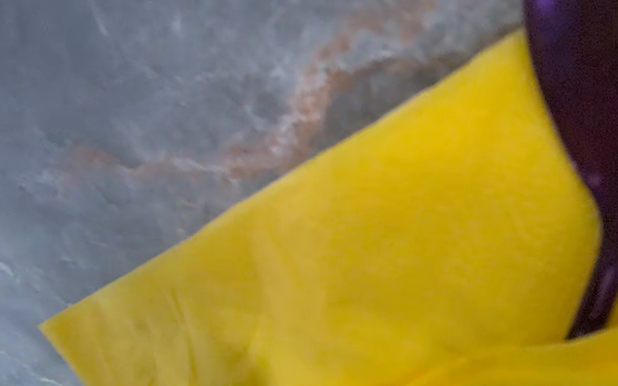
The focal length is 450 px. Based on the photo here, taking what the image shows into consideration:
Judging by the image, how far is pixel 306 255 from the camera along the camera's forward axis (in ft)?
0.272

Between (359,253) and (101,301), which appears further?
(101,301)

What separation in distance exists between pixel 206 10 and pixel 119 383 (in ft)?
0.317

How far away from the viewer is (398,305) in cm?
7.5

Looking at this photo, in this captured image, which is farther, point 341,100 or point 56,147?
point 56,147

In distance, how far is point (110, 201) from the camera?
0.119m

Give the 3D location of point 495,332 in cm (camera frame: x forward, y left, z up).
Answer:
(6.6, -3.0, -2.1)

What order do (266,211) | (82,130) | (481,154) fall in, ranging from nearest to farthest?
1. (481,154)
2. (266,211)
3. (82,130)

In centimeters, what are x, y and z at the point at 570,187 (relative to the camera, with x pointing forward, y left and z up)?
(5.5, -3.5, 0.1)

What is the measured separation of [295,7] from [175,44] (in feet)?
0.089

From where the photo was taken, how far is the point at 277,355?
9.6 cm

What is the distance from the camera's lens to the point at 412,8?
0.064 meters

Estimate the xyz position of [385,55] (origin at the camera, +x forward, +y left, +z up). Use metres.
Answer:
(0.068, -0.012, 0.019)

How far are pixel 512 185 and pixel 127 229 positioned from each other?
0.304 feet

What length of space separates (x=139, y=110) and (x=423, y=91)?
62 mm

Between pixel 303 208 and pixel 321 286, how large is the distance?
0.014 metres

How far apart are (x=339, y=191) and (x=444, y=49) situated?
26 mm

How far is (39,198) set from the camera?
5.33 inches

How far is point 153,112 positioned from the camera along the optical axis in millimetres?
101

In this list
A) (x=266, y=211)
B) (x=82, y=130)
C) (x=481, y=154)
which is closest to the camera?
(x=481, y=154)

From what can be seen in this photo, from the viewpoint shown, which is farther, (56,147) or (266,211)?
(56,147)

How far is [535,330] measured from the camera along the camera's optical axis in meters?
0.062

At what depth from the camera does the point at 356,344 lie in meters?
0.083
